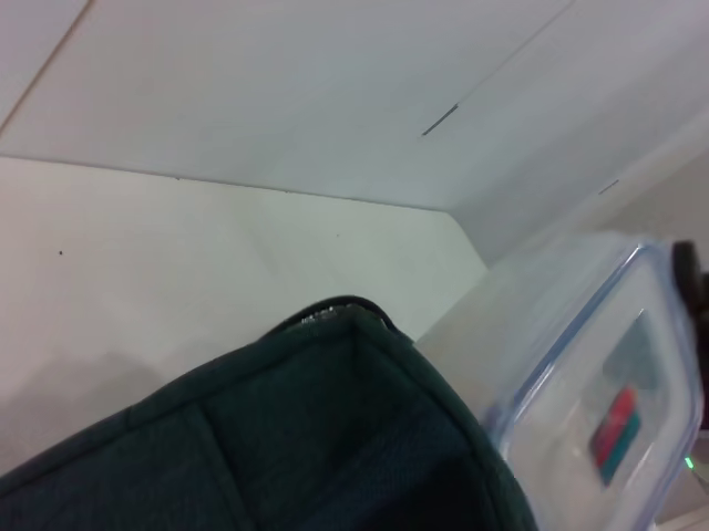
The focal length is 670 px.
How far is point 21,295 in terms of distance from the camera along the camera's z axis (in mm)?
349

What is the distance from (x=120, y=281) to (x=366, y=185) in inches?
13.05

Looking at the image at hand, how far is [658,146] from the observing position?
1151 millimetres

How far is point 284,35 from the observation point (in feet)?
1.37

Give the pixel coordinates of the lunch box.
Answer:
(598, 387)

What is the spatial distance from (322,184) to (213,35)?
0.827ft

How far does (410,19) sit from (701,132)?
3.134 ft

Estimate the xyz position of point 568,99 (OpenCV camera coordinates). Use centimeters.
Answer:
(24.3, -18.7, 74.9)

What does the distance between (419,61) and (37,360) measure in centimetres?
34.8

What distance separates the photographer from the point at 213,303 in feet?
1.49

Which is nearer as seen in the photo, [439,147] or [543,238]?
[439,147]

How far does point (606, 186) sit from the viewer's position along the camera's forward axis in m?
1.22

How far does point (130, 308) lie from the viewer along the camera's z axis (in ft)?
1.30

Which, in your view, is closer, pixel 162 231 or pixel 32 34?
pixel 32 34

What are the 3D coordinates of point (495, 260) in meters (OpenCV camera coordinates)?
(0.284, -0.015, 1.297)

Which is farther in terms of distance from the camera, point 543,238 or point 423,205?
point 543,238

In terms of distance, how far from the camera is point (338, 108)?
1.720ft

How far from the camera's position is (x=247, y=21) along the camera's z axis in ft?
1.29
